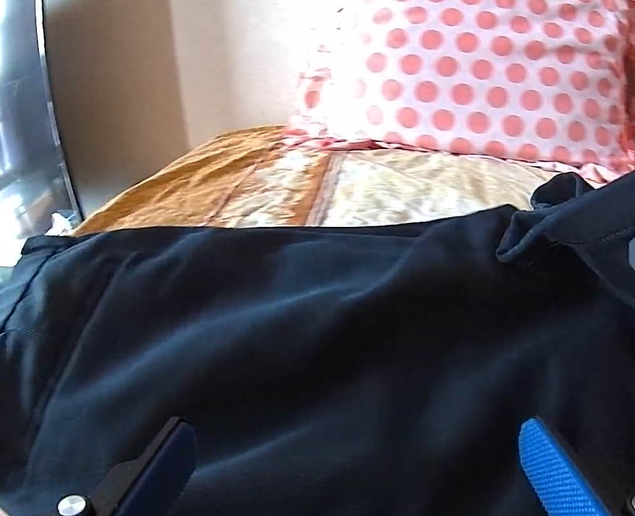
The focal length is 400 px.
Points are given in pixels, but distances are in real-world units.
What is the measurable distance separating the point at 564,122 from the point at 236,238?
43.1cm

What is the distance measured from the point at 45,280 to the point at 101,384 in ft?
0.314

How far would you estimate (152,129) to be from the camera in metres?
0.742

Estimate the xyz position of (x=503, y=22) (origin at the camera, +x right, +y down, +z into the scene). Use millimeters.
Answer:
(223, -311, 404)

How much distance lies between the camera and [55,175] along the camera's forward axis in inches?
25.33

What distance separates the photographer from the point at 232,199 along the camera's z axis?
399 mm

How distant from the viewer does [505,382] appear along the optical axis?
163mm

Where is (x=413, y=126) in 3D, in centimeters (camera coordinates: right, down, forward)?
(11.8, -17.2, 48.2)

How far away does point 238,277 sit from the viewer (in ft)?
0.733

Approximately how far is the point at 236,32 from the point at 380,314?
62.3 cm

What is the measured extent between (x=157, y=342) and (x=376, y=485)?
0.122m

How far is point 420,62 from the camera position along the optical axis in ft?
1.471

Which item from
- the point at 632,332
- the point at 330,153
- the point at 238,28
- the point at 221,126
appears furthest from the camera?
the point at 221,126

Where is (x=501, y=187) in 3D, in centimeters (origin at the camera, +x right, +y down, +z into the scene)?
(19.3, -8.1, 38.9)

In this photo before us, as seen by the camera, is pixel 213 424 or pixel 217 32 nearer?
pixel 213 424

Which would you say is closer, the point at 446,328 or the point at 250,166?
the point at 446,328

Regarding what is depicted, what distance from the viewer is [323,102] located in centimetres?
55.8

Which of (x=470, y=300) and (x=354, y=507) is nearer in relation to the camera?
(x=354, y=507)

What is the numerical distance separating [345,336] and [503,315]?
0.290 feet

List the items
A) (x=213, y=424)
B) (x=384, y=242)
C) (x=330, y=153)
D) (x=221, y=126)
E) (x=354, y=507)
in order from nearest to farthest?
(x=354, y=507) < (x=213, y=424) < (x=384, y=242) < (x=330, y=153) < (x=221, y=126)

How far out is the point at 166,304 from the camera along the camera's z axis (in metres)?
0.201

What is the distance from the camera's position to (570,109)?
0.412m

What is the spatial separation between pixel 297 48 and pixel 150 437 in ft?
2.045
